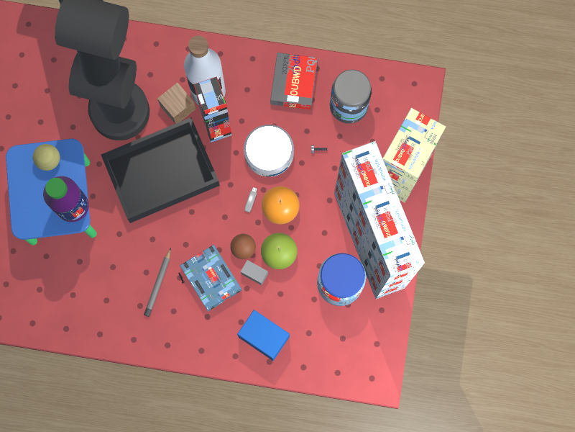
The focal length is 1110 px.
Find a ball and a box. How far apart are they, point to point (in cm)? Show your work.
Ball: at (46, 157), depth: about 175.9 cm
Box: at (263, 335), depth: about 178.2 cm
Difference in the image plane: about 44.6 cm
Depth difference = 178.2 - 175.9 = 2.3 cm
Distance = sqrt(difference in the image plane^2 + depth difference^2) = sqrt(44.6^2 + 2.3^2) = 44.7 cm
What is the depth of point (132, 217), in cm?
185.6
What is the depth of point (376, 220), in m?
1.61
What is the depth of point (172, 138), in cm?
191.1
